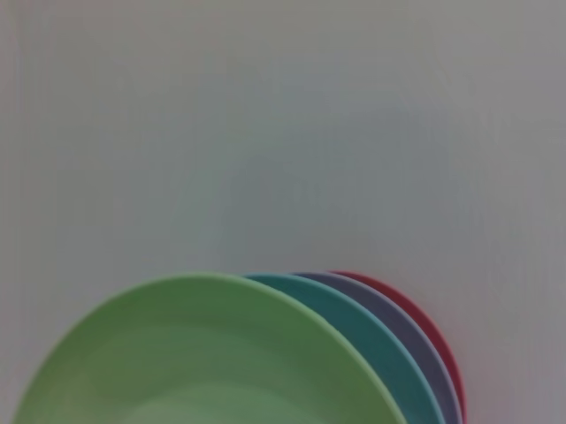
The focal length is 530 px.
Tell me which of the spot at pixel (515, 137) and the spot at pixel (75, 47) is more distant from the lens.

The spot at pixel (75, 47)

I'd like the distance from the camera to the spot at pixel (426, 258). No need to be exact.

About 17 in

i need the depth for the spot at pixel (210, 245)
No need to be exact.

About 19 in

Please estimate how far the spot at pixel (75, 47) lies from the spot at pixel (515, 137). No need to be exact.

About 16 in

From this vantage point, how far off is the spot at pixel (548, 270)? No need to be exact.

About 16 in

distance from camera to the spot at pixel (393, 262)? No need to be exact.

About 17 in

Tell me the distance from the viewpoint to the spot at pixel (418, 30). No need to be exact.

About 17 in

